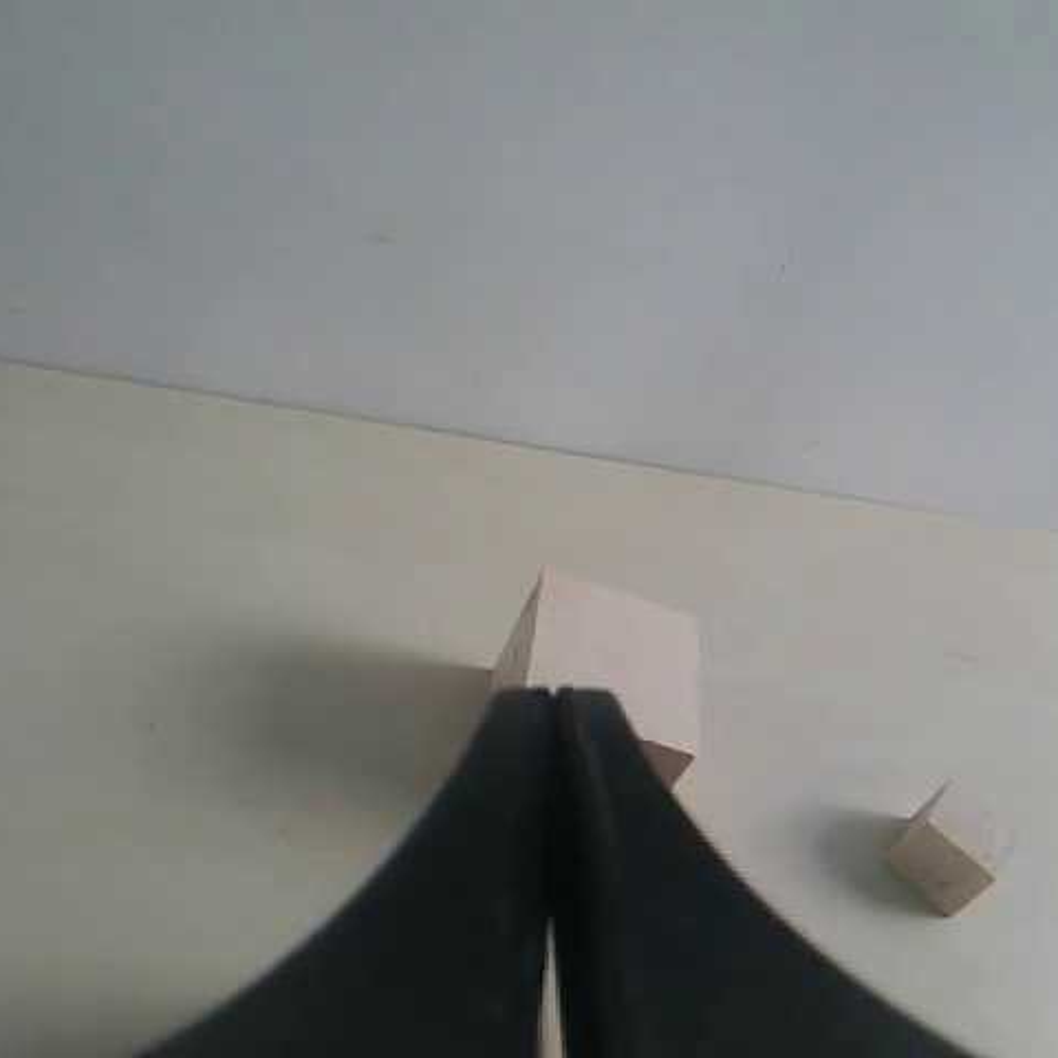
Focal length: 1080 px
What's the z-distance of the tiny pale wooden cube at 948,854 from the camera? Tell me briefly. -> The range from the camera to the tiny pale wooden cube at 948,854 is 0.530 m.
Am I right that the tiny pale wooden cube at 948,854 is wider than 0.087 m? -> No.
